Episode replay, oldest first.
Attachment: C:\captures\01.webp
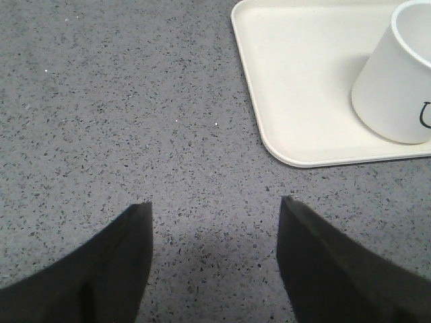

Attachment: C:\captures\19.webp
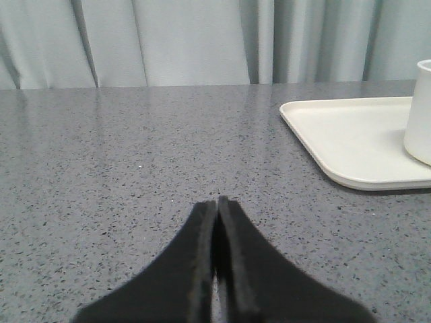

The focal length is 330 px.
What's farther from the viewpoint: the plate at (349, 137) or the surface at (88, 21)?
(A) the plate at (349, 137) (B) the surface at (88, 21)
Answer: B
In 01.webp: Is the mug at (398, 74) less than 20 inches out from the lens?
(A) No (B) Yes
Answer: B
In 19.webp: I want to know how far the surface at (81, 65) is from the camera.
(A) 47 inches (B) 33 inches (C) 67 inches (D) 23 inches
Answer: D
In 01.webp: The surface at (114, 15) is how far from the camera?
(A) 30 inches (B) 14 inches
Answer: B
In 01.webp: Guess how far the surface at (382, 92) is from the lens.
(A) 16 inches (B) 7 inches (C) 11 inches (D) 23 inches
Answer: C
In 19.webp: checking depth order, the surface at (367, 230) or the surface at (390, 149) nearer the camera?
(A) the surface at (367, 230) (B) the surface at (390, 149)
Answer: A
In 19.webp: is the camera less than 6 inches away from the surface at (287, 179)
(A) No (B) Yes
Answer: A
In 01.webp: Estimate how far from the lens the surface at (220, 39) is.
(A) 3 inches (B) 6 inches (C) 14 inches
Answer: C
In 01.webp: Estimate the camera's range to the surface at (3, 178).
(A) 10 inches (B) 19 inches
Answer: A
